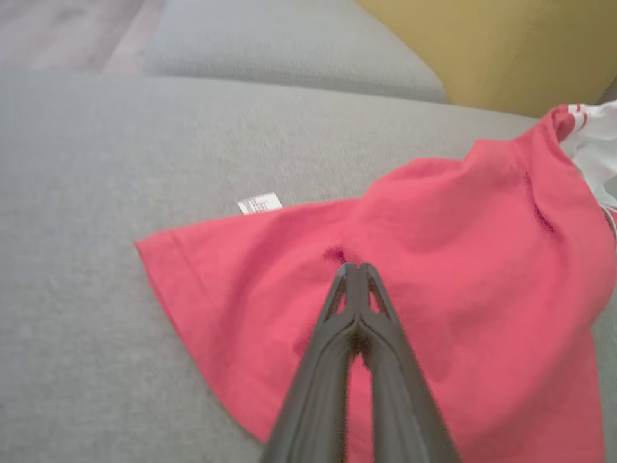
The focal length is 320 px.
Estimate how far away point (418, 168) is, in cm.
22.8
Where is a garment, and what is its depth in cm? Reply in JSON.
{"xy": [459, 257], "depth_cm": 17.0}
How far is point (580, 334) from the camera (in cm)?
15.4
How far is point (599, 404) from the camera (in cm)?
16.2
